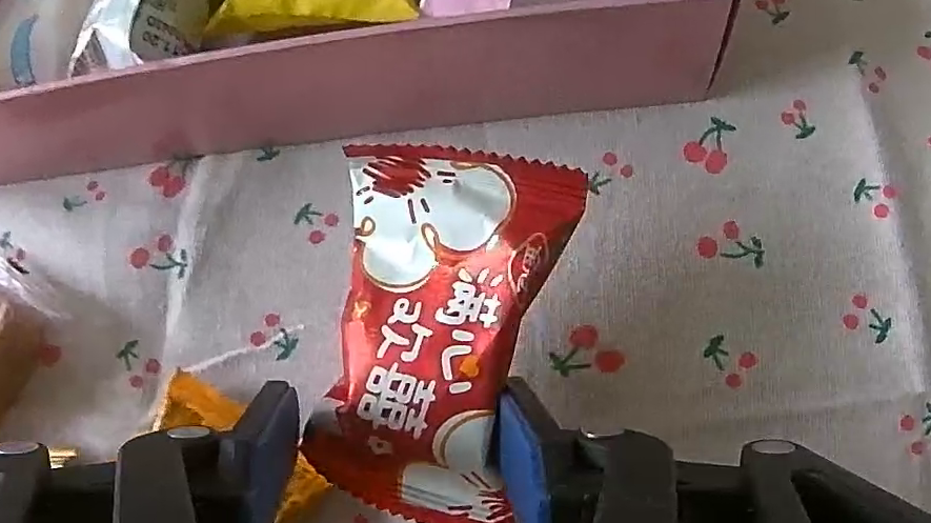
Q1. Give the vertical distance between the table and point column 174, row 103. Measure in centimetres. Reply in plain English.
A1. Its height is 3.0 centimeters.

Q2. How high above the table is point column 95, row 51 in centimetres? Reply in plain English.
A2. It's 2.8 centimeters up.

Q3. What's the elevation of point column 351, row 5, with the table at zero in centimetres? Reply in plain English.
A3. Its height is 2.6 centimeters.

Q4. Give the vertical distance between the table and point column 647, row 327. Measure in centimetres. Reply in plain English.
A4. It's 0.0 centimeters up.

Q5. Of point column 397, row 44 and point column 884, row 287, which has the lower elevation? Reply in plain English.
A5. Point column 884, row 287 is lower.

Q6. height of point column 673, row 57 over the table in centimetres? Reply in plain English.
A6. It's 2.1 centimeters up.

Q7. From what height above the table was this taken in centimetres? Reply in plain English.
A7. It's 18.2 centimeters up.

